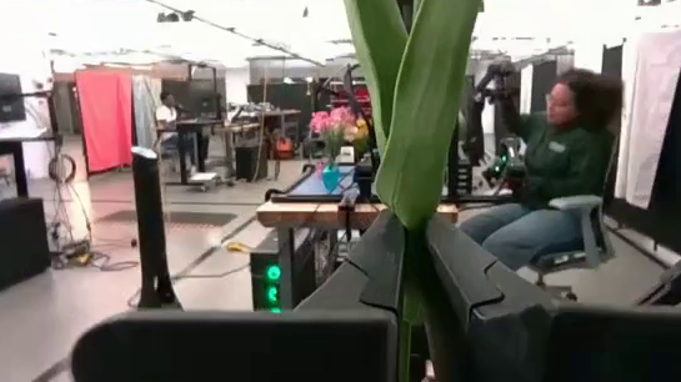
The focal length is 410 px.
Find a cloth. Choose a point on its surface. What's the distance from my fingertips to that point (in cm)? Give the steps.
Where the fingertips would meet: at (411, 231), depth ≈ 11.0 cm
Cloth: at (652, 61), depth ≈ 300.8 cm
Ahead = object depth - fingertip depth = 300.8 - 11.0 = 289.8 cm
Right of the fingertips ≈ 208.6 cm
Down from the fingertips ≈ -76.1 cm
Total distance = √(ahead² + right² + down²) = √(289.8² + 208.6² + (-76.1)²) = 365.1 cm
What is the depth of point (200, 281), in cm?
282.4
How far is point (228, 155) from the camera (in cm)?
576.8
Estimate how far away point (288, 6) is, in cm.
526.2
